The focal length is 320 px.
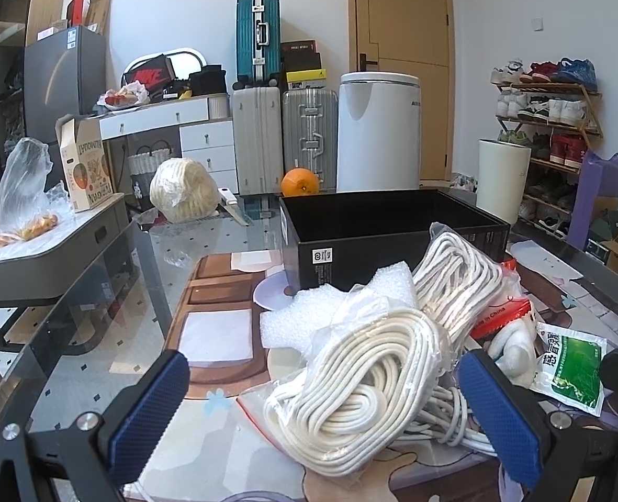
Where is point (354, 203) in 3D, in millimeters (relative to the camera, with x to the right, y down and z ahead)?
(45, -48, 318)

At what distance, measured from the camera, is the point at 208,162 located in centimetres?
191.9

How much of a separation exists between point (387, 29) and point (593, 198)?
1.968 m

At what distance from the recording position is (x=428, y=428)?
0.465 feet

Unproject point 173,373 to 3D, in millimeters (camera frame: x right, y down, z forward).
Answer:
(-44, 39, 92)

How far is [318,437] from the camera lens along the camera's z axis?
0.412ft

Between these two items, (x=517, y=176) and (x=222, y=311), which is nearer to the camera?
(x=222, y=311)

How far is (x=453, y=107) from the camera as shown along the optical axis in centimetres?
239.6

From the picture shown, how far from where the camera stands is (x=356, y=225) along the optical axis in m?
0.328

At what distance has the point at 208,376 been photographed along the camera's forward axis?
19.3 cm

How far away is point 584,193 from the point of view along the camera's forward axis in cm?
105.2

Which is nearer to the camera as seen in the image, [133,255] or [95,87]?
[133,255]

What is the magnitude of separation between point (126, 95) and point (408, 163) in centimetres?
198.0

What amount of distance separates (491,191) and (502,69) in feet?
5.442

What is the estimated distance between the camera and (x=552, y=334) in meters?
0.186

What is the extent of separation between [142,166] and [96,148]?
3.193 ft

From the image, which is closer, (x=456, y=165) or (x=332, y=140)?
(x=332, y=140)
